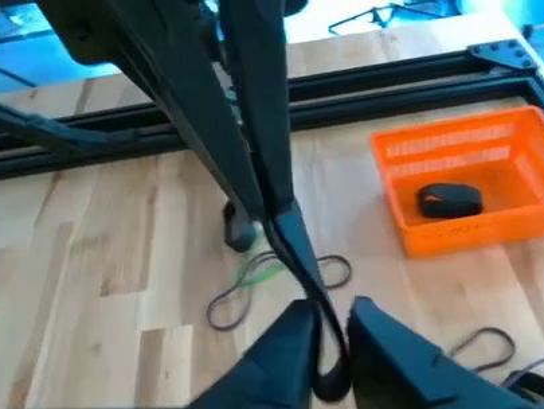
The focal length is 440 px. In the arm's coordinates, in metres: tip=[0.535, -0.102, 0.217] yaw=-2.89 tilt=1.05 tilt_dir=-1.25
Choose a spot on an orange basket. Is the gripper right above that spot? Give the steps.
Orange basket: at (486, 176)
Going straight down, the gripper lands: below the image
Error right in the image ≈ 0.148 m
Error up in the image ≈ 0.252 m
Image right, in the arm's axes = (cos(yaw), sin(yaw)) = (cos(-2.89), sin(-2.89)) = (-0.969, -0.249)
Image up, in the arm's axes = (-sin(yaw), cos(yaw)) = (0.249, -0.969)
Move = error right × image right + error up × image up = 0.148 × (-0.969, -0.249) + 0.252 × (0.249, -0.969) = (-0.081, -0.281) m
New position = tip + move = (0.535, -0.102) + (-0.081, -0.281) = (0.454, -0.383) m
Length of the move = √((-0.081)² + (-0.281)²) = 0.292 m
Lined up (within 0.02 m)? 0.292 ≥ 0.02, so no
